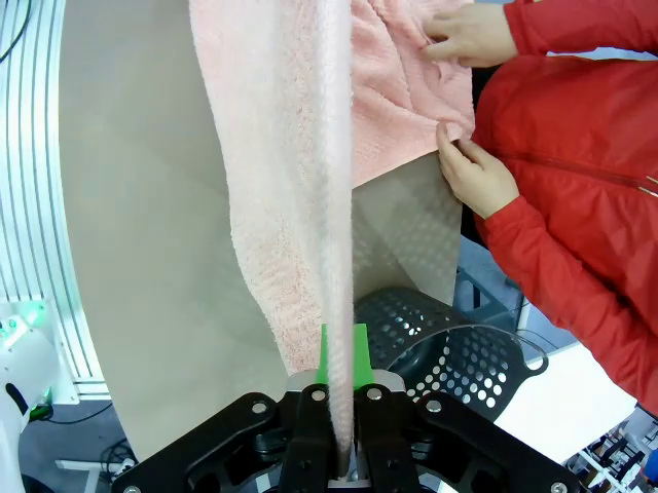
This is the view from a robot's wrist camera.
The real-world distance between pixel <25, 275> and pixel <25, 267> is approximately 17mm.
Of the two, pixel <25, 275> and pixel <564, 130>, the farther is pixel <25, 275>.
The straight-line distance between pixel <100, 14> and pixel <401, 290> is 599mm.
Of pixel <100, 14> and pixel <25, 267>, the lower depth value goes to pixel <100, 14>.
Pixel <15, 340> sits 493mm from the camera.
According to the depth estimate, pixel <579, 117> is 357mm from the camera.
